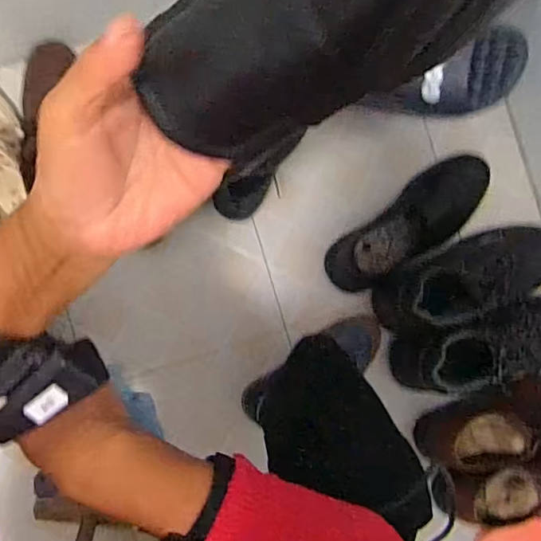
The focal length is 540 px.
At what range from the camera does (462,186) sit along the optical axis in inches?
32.85

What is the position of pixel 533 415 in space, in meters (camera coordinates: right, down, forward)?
(0.366, 0.202, 0.745)

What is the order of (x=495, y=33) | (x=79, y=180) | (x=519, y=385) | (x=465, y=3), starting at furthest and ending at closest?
1. (x=519, y=385)
2. (x=495, y=33)
3. (x=79, y=180)
4. (x=465, y=3)

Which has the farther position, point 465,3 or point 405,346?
point 405,346

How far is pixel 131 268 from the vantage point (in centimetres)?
79.8

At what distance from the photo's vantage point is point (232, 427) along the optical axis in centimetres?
80.6

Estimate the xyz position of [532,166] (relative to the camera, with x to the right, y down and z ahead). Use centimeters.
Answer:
(41.7, -16.5, 85.7)

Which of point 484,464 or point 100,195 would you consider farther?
point 484,464

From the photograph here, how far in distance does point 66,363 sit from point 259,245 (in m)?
0.546

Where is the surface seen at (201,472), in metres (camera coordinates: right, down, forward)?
(-0.041, 0.119, 0.314)

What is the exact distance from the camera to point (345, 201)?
2.680ft

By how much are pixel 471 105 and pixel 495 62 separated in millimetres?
56

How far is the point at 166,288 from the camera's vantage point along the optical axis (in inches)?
31.96

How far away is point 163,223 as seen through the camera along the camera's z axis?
10.72 inches

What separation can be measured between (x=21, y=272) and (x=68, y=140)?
0.074 m

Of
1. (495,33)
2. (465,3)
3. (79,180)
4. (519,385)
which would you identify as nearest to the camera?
(465,3)

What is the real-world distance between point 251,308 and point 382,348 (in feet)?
0.677

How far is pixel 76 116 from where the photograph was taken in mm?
229

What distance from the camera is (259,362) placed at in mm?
817

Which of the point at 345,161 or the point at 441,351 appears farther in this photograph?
the point at 345,161

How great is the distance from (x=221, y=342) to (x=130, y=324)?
0.139 metres

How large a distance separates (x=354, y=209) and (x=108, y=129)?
0.611 m

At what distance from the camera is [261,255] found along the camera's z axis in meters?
0.817
